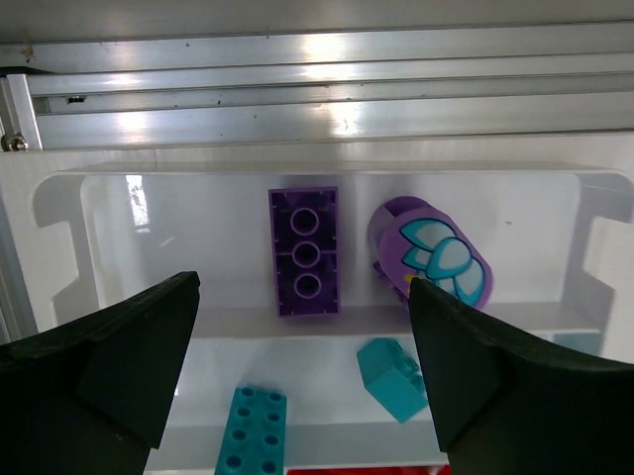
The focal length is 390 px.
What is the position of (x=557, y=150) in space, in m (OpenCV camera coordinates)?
(0.122, -0.046, 0.195)

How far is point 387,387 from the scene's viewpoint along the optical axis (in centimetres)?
19.5

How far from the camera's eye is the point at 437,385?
0.113 meters

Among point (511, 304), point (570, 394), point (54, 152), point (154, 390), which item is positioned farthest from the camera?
point (511, 304)

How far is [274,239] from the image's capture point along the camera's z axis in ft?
0.593

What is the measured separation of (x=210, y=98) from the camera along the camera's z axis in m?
0.199

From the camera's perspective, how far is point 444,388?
106 mm

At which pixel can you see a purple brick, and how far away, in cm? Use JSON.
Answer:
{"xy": [304, 252], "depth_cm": 18.4}

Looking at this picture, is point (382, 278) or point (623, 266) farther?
point (623, 266)

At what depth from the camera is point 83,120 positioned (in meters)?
0.199

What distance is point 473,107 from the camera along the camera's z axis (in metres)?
0.201

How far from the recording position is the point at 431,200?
201mm

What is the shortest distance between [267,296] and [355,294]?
0.048 meters

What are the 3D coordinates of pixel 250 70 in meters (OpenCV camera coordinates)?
(-0.034, -0.087, 0.197)

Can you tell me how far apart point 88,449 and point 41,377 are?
25mm

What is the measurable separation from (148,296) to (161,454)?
0.151 m

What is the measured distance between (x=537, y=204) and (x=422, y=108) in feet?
0.260

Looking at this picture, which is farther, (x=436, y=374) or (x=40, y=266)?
(x=40, y=266)
